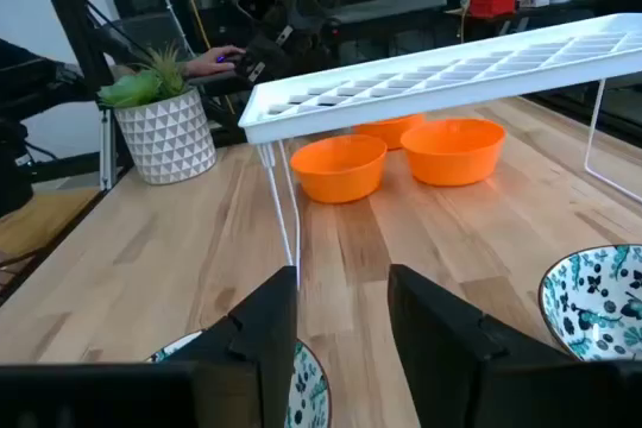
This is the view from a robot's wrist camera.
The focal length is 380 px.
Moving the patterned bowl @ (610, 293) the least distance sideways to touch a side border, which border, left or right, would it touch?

Right.

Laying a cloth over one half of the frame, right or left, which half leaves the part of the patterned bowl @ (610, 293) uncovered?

Left.

